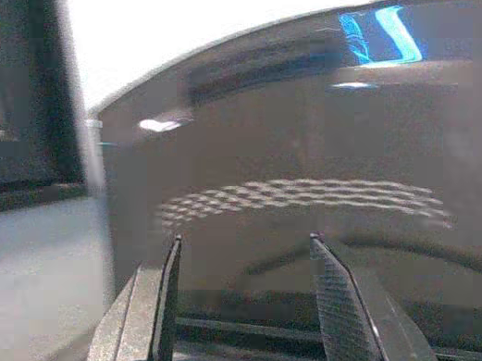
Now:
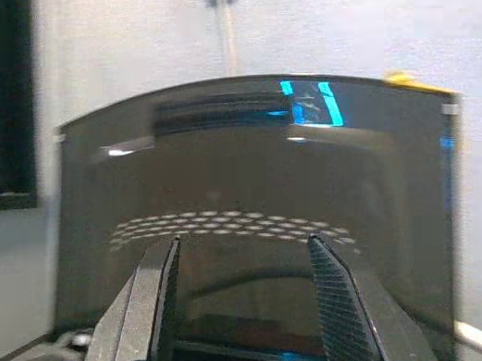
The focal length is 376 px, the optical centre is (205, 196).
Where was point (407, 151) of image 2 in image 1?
out of view
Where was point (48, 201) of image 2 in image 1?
[97, 188]
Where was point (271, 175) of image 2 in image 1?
[327, 133]
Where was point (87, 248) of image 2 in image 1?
[137, 234]
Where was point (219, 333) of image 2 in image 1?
[285, 314]
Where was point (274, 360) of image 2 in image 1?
hidden
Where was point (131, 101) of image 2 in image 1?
[163, 72]
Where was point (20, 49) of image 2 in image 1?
[53, 38]
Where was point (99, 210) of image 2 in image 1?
[144, 193]
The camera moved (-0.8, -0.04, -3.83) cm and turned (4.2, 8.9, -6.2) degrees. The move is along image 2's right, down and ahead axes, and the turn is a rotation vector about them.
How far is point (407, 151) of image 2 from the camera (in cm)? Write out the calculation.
Match in image 1: out of view, so can't triangulate
Depth ≈ 32.9 cm
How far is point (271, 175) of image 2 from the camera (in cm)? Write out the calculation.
Match in image 1: (327, 133)
Lens distortion: small
Corrected for the turn = (327, 133) rotated by (-4.2, -8.9, 6.2) degrees = (269, 173)
Shift in x = 269 - 271 = -2 px, too small to triangulate
Depth ≈ 37.9 cm
